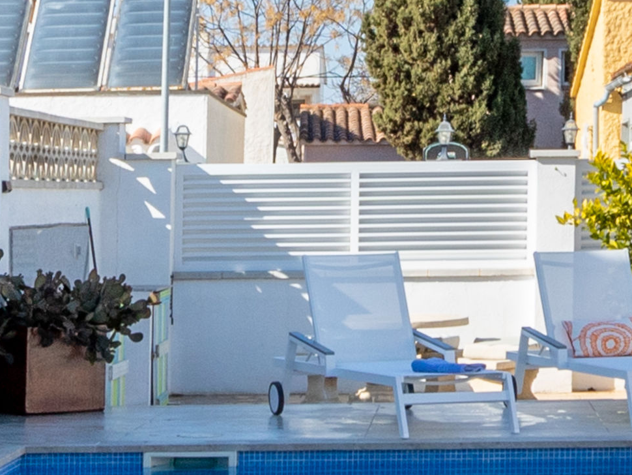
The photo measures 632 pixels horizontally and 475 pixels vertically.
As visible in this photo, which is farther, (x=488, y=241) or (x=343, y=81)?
(x=343, y=81)

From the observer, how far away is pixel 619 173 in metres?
10.9

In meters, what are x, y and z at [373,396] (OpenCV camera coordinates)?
(0.46, 1.28, 12.23)

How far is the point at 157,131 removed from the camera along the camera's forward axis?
18.5 m

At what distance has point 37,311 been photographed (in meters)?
10.3

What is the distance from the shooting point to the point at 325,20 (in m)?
40.3

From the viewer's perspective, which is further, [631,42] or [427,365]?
[631,42]

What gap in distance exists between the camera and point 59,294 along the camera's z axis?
10.4 meters

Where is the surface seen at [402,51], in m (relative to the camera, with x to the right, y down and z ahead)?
(1.61, -3.41, 28.12)

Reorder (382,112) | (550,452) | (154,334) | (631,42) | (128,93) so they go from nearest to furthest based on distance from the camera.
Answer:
1. (550,452)
2. (154,334)
3. (128,93)
4. (631,42)
5. (382,112)

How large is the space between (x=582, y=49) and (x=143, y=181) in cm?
1497

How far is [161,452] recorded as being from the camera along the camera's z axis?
9.28m

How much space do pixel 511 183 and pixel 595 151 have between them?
11.0 meters

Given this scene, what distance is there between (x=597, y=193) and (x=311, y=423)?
3814 millimetres

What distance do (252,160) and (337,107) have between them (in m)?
11.4

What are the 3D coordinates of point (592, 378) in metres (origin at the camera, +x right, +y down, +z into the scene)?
(2.29, 1.16, 12.48)

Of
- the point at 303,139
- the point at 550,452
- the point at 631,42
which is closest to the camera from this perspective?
the point at 550,452

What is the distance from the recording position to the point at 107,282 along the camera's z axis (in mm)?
10636

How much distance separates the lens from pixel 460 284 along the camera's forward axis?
515 inches

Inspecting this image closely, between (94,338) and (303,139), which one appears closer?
(94,338)

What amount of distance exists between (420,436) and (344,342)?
4.32 ft

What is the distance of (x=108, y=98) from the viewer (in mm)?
18547

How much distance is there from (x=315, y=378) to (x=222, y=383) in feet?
6.70
